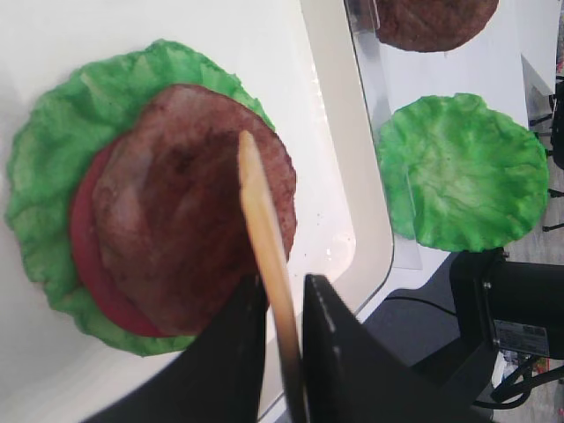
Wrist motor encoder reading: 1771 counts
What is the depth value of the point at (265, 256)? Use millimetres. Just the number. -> 106
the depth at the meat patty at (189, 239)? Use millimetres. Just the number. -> 145
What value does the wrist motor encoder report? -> The wrist motor encoder reports 1771 counts.
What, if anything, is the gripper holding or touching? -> The gripper appears to be holding a thin, tan-orange item seen edge-on between its black fingers.
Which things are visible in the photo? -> The photo shows two green lettuce-like pieces, two brown patties, a red item beneath one patty, a thin tan-orange item, a white tray, and black robotic parts.
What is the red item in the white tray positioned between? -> The red item lies between the brown patty on top of it and the green lettuce-like piece underneath it.
